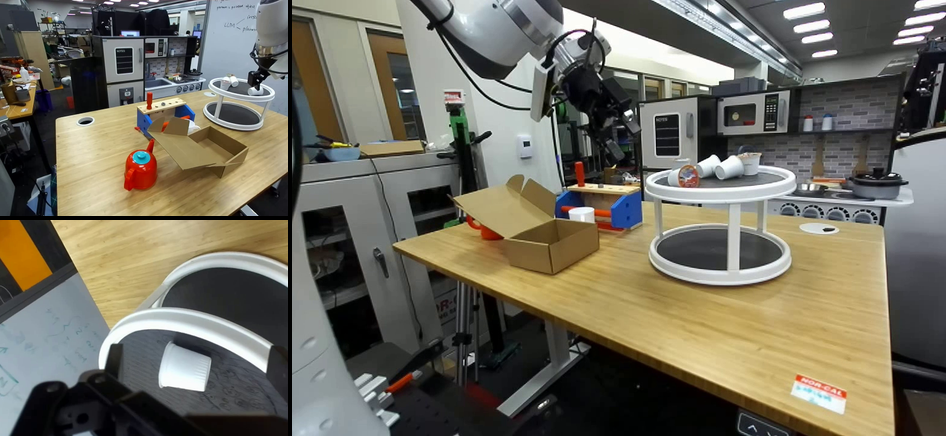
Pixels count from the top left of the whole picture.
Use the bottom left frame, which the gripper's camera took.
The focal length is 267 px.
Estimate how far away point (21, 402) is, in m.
0.924
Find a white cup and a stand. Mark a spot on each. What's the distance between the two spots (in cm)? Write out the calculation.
White cup: at (185, 367), depth ~ 26.0 cm
Stand: at (205, 321), depth ~ 25.8 cm
Offset in the image plane ~ 4.8 cm
Depth offset = 26.0 - 25.8 = 0.2 cm
Straight-line distance = sqrt(offset in the image plane**2 + depth offset**2) = sqrt(4.8**2 + 0.2**2) = 4.8 cm
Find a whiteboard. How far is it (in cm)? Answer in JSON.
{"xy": [23, 364], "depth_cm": 95.4}
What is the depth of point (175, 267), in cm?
45.4
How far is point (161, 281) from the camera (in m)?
0.488
